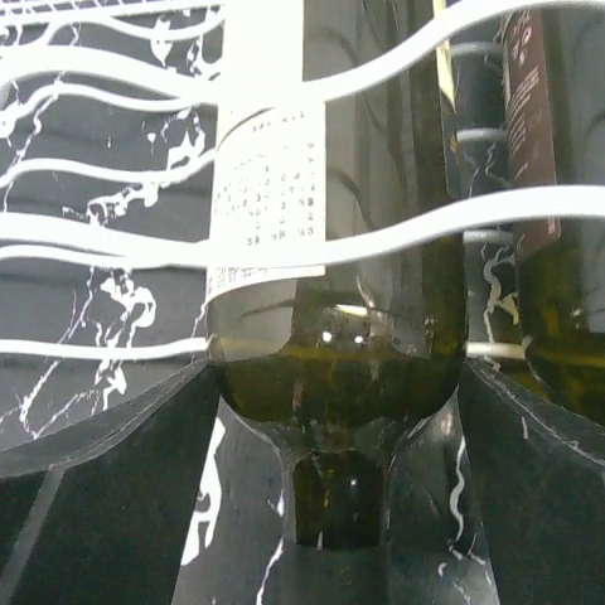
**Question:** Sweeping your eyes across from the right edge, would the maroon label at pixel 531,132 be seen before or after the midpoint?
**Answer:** Before

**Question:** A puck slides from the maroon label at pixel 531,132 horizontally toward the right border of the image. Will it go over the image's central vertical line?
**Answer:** No

